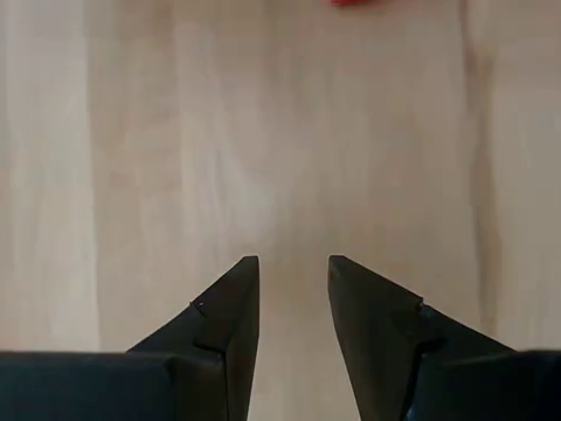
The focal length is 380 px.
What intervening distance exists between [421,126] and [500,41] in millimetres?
54

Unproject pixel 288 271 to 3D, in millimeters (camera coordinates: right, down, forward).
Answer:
(3, 30, 183)

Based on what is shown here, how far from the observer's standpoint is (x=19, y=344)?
0.617 feet

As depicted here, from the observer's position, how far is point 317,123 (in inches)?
7.27

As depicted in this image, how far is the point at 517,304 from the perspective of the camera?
0.177 metres

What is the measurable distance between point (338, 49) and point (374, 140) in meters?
0.048

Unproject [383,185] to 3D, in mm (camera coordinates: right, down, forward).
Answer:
(48, -12, 182)

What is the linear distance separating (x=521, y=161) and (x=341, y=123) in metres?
0.084

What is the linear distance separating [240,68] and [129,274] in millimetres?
117

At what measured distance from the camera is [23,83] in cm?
19.3

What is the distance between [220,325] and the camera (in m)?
0.066

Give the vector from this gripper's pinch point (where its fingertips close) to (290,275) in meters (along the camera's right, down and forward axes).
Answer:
(0.001, 0.011, 0.073)

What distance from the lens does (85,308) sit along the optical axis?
0.187 m

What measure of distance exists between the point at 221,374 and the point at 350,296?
4.1cm

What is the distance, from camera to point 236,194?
0.609ft

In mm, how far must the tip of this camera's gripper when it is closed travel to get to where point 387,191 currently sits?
91

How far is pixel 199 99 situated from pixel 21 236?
0.387 ft

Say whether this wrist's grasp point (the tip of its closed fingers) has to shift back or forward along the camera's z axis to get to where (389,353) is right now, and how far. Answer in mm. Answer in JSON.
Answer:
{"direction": "back", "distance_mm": 40}

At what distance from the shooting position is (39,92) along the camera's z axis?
0.631ft

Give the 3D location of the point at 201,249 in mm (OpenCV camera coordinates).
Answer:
(-39, 19, 185)

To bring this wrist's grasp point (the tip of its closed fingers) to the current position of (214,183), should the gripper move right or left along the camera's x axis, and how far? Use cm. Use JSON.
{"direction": "left", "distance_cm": 3.6}

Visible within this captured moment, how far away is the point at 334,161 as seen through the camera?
0.184m
